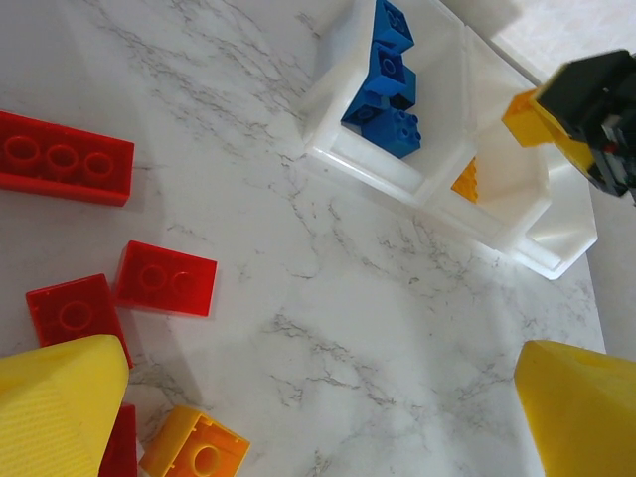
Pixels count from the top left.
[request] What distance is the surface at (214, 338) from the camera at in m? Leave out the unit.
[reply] 0.233
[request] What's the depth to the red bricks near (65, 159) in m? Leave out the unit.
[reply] 0.192
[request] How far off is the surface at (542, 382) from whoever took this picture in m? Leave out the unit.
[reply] 0.089
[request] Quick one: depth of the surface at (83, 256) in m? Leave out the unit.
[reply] 0.203
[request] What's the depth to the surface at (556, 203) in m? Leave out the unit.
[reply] 0.478
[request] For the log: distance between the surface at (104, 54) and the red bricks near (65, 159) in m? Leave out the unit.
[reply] 0.086
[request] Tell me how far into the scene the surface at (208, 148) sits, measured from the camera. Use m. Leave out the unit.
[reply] 0.262
